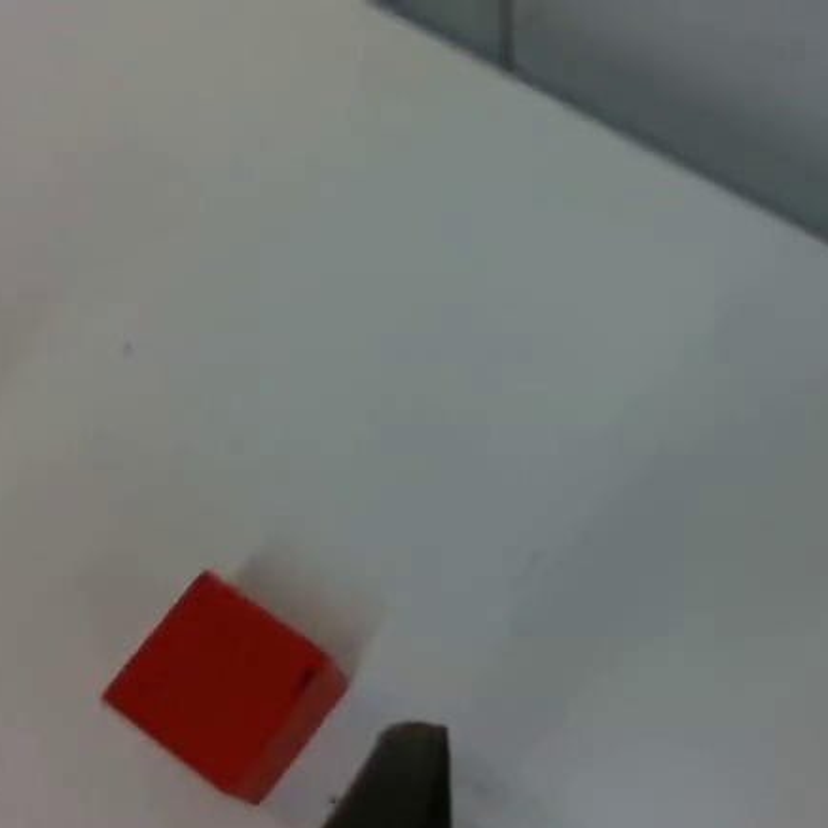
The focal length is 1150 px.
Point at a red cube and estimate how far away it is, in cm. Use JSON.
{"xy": [226, 683], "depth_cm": 33.8}
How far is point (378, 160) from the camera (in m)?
0.461
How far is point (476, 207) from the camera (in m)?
0.453
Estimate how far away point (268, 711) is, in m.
0.335
